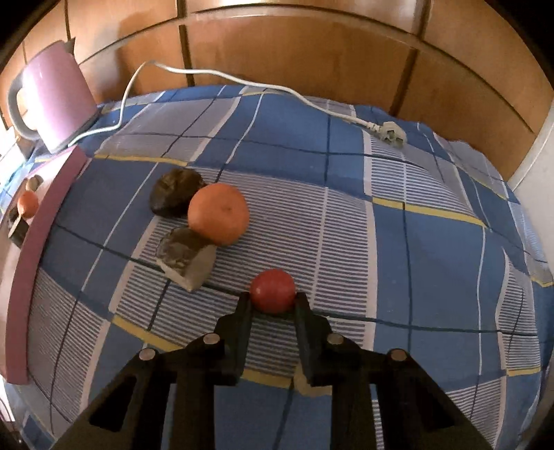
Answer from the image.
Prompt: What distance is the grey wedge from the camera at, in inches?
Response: The grey wedge sits about 4.2in away.

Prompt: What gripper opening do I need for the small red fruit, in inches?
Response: Probably around 1.0in.

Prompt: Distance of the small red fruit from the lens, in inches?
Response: About 4.3in from the camera.

